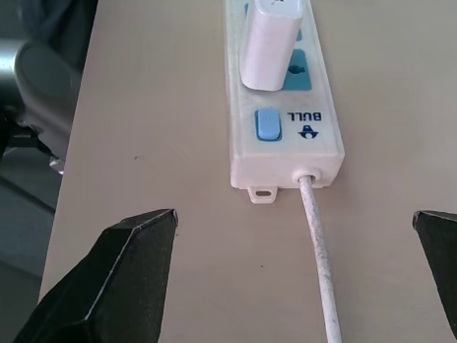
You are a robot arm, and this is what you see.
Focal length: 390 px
Input: What does the blue switch measure across? Reply in plain English.
Output: Around 1.1 cm across.
Input: The small white rounded charger block — depth? Reply in plain English.
Output: The depth is 17.1 cm.
Input: How much distance separates the camera from the blue switch? Reply in plain English.
Output: Roughly 18.8 cm.
